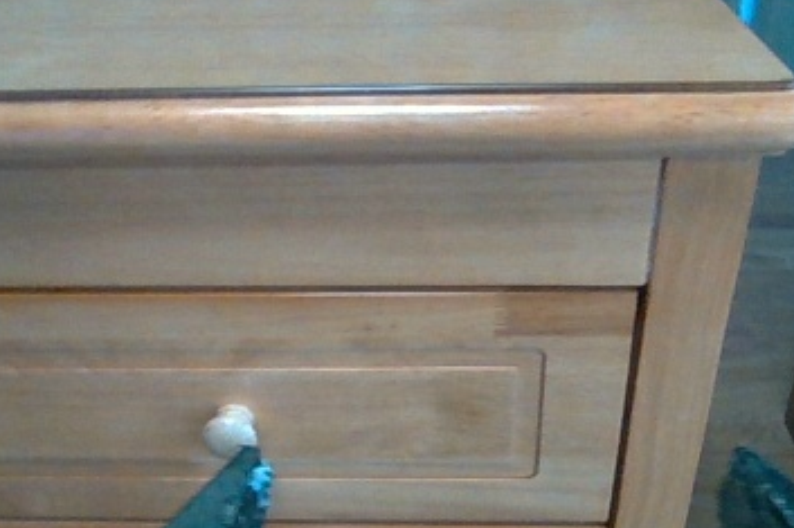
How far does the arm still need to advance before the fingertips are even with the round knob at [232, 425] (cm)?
24.4
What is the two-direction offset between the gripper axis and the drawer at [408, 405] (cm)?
0.8 to the left and 19.7 down
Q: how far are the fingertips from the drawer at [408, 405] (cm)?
32.4
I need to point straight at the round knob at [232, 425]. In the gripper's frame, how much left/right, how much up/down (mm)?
88 to the left and 198 down
